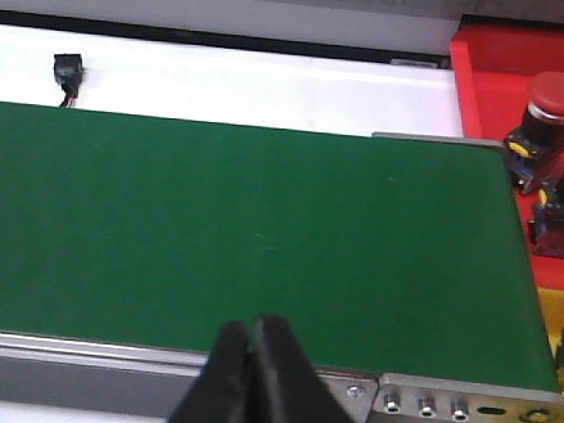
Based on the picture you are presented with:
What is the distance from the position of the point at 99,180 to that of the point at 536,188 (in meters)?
0.29

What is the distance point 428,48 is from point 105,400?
1.250 ft

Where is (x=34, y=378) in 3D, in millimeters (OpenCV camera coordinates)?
(-118, 80, 300)

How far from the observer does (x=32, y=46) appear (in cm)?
52.3

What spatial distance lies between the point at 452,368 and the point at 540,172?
0.20 meters

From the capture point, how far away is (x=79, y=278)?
293 mm

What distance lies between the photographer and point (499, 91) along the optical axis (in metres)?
0.52

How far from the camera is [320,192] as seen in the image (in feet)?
1.11

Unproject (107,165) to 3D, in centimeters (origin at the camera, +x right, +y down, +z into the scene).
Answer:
(-9.6, -2.5, 34.1)

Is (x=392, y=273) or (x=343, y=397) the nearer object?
(x=343, y=397)

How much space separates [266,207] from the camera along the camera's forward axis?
0.33 m

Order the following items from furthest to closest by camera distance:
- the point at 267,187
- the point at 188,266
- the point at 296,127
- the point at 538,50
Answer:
the point at 538,50, the point at 296,127, the point at 267,187, the point at 188,266

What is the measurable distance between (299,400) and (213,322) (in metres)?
0.20

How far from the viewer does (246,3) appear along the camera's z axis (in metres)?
0.51

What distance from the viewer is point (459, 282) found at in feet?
1.01

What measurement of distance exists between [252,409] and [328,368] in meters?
0.19

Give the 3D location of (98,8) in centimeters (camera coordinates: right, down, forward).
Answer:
(-15.6, -17.3, 52.9)

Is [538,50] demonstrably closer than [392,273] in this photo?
No

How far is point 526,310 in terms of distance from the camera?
0.985 ft

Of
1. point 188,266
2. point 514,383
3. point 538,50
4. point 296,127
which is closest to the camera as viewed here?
point 514,383

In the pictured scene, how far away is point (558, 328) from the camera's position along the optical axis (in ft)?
1.19

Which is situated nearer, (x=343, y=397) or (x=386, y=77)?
(x=343, y=397)

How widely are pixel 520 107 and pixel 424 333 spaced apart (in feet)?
0.92
